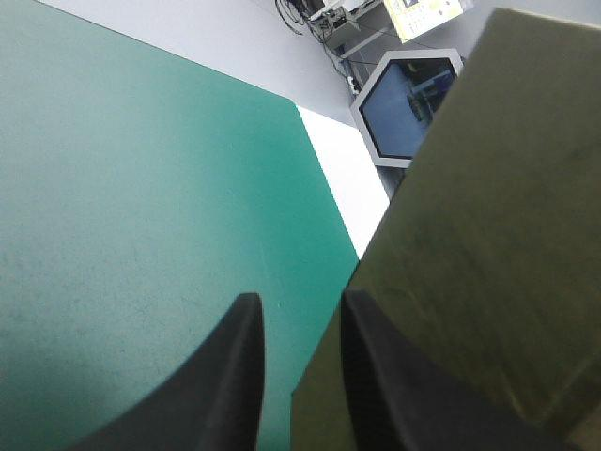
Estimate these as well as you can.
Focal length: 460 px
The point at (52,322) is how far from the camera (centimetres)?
36.0 cm
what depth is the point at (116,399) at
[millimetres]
378 mm
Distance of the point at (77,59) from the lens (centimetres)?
49.8 cm
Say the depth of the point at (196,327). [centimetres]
47.9 cm
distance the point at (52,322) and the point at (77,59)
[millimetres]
284 mm
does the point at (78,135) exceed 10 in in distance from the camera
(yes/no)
Yes
